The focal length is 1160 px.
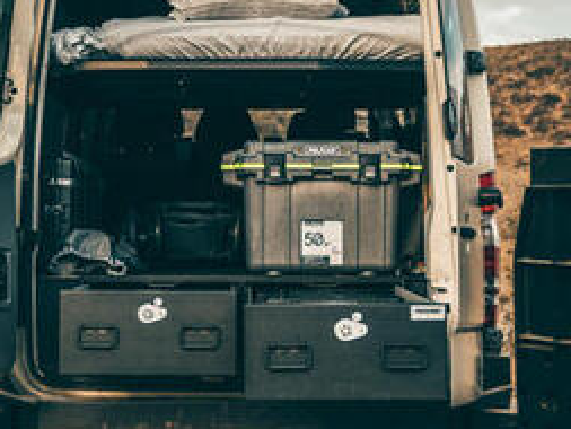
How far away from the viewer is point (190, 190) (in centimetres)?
595

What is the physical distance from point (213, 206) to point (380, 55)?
1.30 m

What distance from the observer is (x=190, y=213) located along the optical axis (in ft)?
16.8

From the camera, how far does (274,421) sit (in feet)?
12.5

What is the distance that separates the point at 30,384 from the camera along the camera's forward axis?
12.6 feet

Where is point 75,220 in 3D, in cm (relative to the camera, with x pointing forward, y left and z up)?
(467, 85, -2)

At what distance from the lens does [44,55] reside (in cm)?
405

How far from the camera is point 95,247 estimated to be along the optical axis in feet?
14.3

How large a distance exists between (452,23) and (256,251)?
1.08 metres

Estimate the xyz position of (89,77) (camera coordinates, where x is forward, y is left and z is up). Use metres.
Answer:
(4.35, 0.75, 0.52)

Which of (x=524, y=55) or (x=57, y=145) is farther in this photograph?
(x=524, y=55)

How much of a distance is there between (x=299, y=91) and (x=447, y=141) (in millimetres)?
1246

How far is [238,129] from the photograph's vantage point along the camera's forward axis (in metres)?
5.85

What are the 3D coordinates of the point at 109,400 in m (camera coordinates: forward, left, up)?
(3.82, 0.58, -0.61)

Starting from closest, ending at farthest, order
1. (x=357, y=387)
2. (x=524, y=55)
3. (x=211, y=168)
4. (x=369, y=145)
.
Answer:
1. (x=357, y=387)
2. (x=369, y=145)
3. (x=211, y=168)
4. (x=524, y=55)

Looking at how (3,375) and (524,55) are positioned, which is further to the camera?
(524,55)

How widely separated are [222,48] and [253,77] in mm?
256

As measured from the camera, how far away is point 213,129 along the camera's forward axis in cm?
587

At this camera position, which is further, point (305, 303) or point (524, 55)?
point (524, 55)

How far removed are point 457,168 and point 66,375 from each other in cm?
145

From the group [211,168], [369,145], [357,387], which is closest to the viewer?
[357,387]

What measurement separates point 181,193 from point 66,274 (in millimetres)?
1791

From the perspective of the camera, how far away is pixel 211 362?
12.2 ft
